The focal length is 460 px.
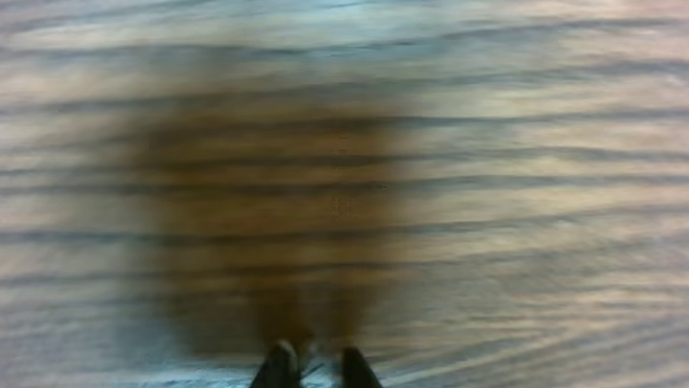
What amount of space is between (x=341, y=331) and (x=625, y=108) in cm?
7.5

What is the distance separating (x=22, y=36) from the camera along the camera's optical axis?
0.081 m

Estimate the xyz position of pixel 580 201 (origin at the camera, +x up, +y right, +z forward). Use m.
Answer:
(-0.002, 0.050, 0.100)

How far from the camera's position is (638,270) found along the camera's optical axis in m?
0.105

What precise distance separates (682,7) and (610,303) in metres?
0.063

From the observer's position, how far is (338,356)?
3.96 inches

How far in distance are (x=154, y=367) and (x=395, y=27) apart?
0.086m

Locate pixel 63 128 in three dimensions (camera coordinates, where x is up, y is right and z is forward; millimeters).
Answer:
(12, -53, 85)

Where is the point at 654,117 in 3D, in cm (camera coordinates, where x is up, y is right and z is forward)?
(1.6, 6.4, 9.8)

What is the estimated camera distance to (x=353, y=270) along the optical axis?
0.097 meters

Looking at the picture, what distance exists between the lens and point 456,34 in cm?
9.0

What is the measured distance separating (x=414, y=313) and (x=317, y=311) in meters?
0.021

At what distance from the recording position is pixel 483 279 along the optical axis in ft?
0.331

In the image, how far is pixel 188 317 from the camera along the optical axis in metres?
0.095

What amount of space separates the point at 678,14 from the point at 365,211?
2.90 inches

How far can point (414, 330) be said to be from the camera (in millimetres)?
101

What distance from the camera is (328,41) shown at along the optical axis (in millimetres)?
88
